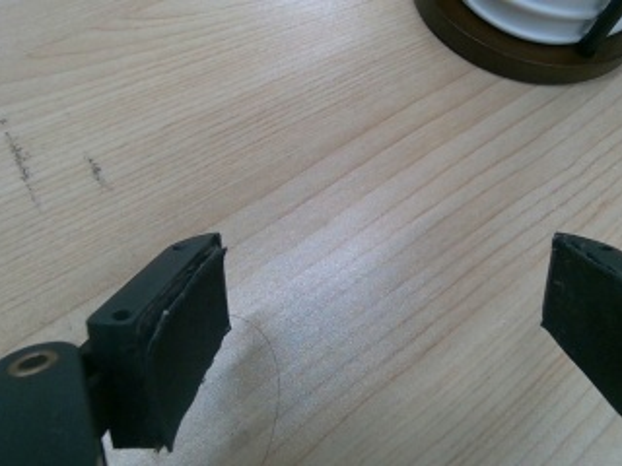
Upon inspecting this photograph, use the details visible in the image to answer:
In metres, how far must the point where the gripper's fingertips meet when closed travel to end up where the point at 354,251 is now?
0.03

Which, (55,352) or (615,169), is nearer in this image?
(55,352)

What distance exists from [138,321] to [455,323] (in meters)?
0.10

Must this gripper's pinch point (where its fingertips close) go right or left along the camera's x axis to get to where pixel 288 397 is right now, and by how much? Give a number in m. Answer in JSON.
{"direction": "left", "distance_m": 0.024}

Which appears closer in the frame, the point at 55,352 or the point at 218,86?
the point at 55,352

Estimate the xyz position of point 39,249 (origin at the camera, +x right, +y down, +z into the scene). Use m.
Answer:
(-0.086, 0.005, 0.140)

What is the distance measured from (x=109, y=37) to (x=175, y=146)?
0.202ft

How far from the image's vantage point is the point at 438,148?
0.15m

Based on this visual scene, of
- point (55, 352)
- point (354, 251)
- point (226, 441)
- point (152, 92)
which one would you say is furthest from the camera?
point (152, 92)

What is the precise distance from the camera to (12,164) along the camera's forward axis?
0.501ft

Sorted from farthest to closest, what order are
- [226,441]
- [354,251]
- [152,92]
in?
1. [152,92]
2. [354,251]
3. [226,441]

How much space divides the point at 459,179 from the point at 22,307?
14.8 centimetres

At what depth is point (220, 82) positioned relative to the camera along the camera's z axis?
0.549 ft

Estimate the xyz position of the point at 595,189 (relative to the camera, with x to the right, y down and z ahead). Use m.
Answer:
(0.105, -0.016, 0.148)

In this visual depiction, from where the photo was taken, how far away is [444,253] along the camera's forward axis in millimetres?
139

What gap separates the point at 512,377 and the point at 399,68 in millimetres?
124

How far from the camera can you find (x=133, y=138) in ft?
0.52

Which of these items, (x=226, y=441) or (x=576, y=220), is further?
(x=576, y=220)

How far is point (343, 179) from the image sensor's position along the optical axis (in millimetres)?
150

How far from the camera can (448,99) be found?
16.4cm

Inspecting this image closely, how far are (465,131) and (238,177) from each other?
3.45 inches

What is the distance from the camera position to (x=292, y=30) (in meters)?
0.18

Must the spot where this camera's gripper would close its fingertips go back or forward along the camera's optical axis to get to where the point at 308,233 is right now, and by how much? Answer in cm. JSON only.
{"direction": "forward", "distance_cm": 2.9}

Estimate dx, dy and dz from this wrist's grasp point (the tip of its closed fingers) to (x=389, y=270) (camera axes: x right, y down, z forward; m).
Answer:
(0.008, 0.005, 0.024)

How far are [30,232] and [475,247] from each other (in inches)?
5.76

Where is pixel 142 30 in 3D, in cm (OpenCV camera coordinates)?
(-6.9, -8.3, 17.8)

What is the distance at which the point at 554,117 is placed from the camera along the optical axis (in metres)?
0.16
